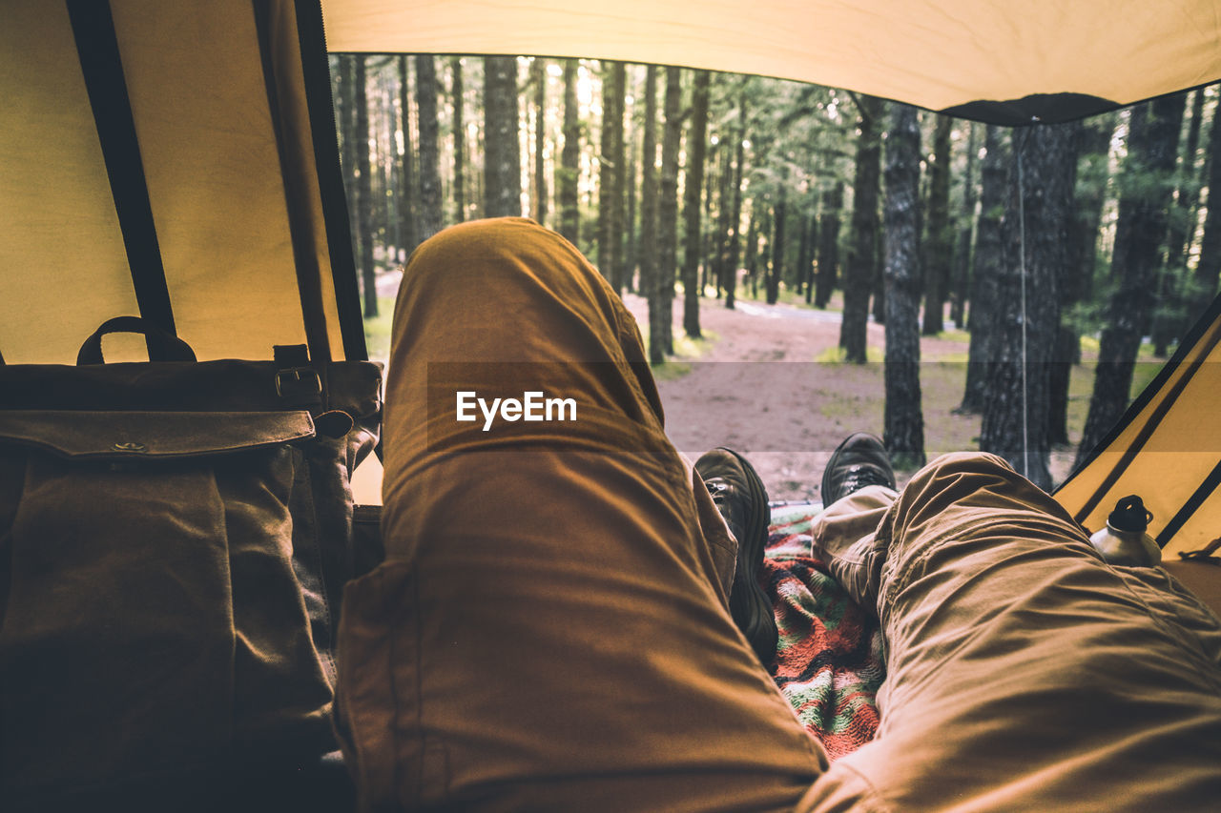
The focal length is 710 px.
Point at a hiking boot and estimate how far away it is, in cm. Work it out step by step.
Position in the image: (751, 542)
Endpoints: (727, 449), (766, 664)
Size in pixels = √((766 - 727)² + (664 - 449)²) = 219 px
Physical size ≈ 29.9 cm
Distance = focal length · physical size / size in pixels = 710 · 29.9 / 219 = 96.9 cm
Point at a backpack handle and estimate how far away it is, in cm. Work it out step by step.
Position in the image: (135, 325)
Endpoints: (86, 339), (190, 346)
Size in pixels = √((190 - 86)² + (346 - 339)²) = 104 px
Physical size ≈ 10.5 cm
Distance = focal length · physical size / size in pixels = 710 · 10.5 / 104 = 71.7 cm
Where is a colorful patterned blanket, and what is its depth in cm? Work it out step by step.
Position in the image: (820, 638)
Endpoints: (781, 505), (853, 750)
Size in pixels = √((853 - 781)² + (750 - 505)²) = 255 px
Physical size ≈ 31.4 cm
Distance = focal length · physical size / size in pixels = 710 · 31.4 / 255 = 87.4 cm
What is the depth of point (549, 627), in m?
0.473
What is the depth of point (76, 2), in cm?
80.5
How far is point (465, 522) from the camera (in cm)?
48.2
